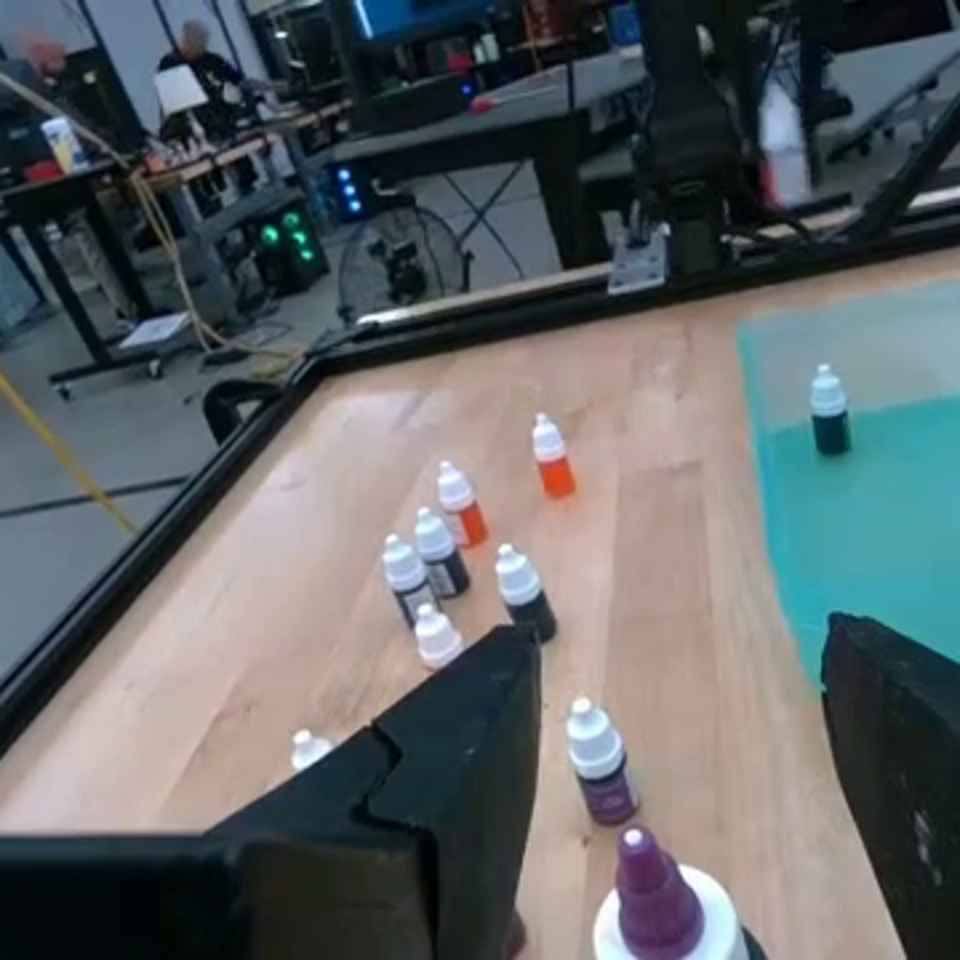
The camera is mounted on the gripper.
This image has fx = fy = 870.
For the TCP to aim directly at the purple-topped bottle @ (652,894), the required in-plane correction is 0.0 centimeters to the left and 5.8 centimeters down.
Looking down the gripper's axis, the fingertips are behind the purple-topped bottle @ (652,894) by 1.6 centimeters.
